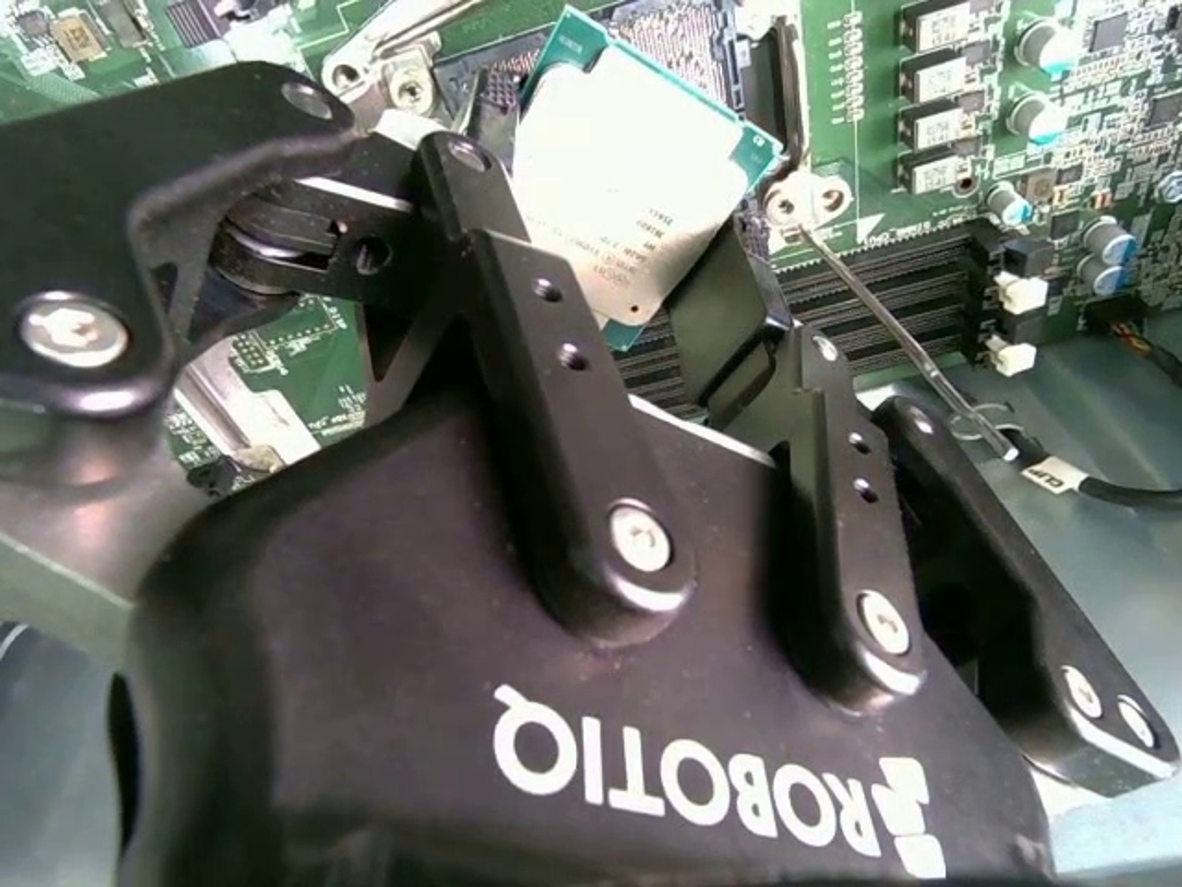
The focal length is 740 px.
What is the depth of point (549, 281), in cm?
9.4
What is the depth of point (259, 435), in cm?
13.4
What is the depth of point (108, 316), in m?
0.065
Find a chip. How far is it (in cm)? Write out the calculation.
Pixel: (617, 176)
Opposite edges: (521, 100), (702, 250)
Size in pixels = √((702 − 521)² + (250 − 100)²) = 235 px
Actual size ≈ 4.7 cm
Distance from the camera = focal length × actual size / size in pixels = 740 × 4.7 / 235 = 14.8 cm
